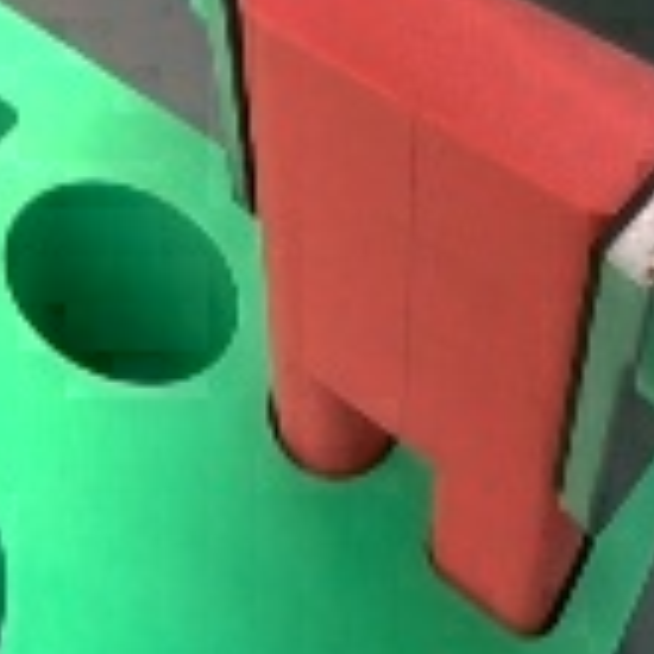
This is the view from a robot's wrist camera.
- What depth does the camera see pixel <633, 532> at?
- 17.1 cm
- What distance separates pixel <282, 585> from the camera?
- 16.5 cm
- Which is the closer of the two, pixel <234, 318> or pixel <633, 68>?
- Pixel <633, 68>
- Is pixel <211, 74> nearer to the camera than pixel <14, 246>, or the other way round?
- Pixel <14, 246>
